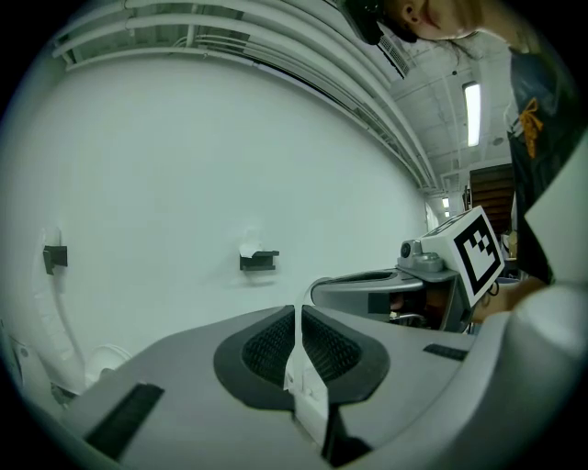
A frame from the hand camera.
- can see the black wall holder: True.
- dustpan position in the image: Not found.
